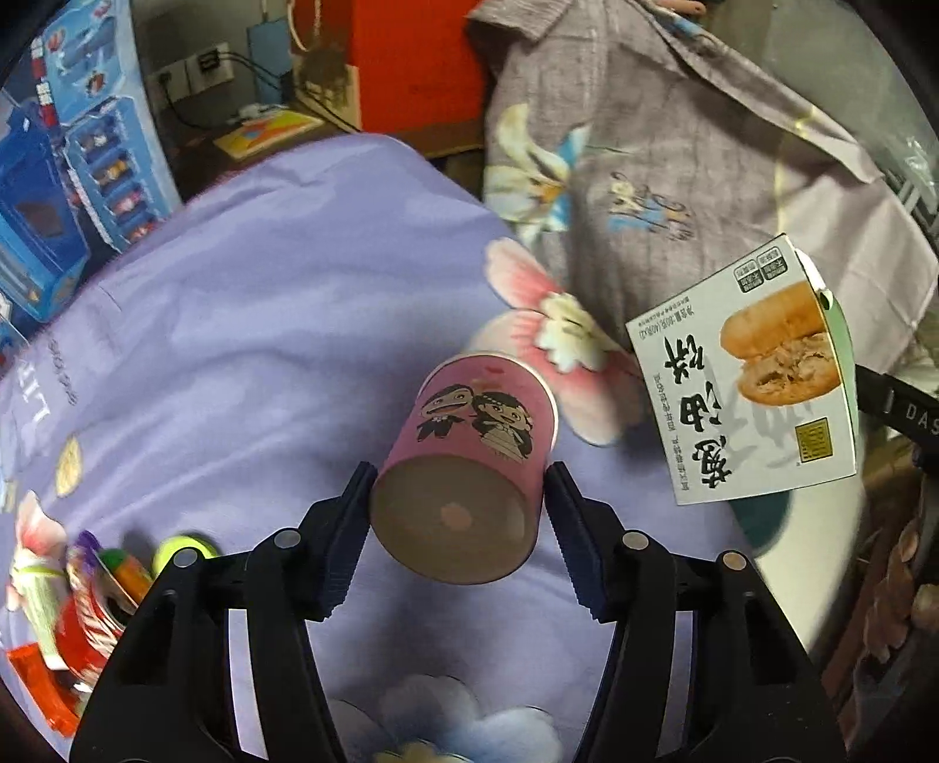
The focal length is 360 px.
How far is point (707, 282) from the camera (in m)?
0.121
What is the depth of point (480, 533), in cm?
9.9
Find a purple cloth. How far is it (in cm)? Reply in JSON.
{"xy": [256, 351], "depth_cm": 23.0}
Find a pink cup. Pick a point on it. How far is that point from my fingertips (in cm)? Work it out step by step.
Where the fingertips would meet: at (458, 475), depth: about 13.1 cm
Pink cup: at (461, 480), depth: about 9.6 cm
Forward = object depth - fingertip depth = 9.6 - 13.1 = -3.5 cm
Right of the fingertips: about 0.1 cm
Down from the fingertips: about -0.8 cm
Straight-line distance = sqrt(forward^2 + right^2 + down^2) = sqrt((-3.5)^2 + 0.1^2 + (-0.8)^2) = 3.6 cm
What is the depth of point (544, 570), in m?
0.181
